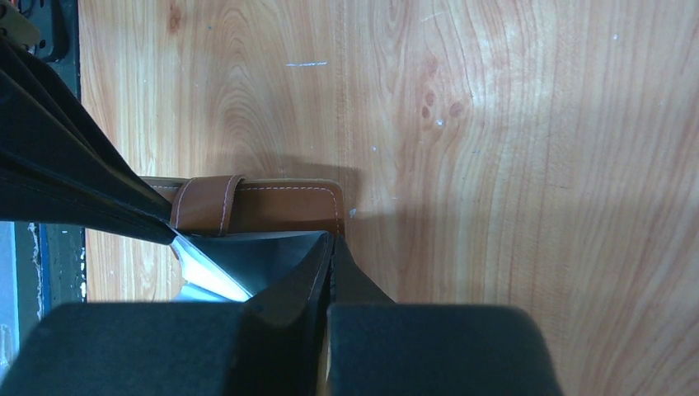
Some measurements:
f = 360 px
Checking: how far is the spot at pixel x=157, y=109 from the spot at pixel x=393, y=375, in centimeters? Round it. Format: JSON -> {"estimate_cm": 24}
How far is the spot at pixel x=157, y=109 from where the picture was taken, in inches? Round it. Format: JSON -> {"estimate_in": 9}
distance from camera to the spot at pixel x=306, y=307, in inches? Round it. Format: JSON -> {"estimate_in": 3}
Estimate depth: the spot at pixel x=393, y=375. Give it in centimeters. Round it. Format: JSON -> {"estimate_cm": 3}
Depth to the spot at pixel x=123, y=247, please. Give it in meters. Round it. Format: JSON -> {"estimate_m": 0.25}
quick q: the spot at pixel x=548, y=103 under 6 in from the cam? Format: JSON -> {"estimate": true}
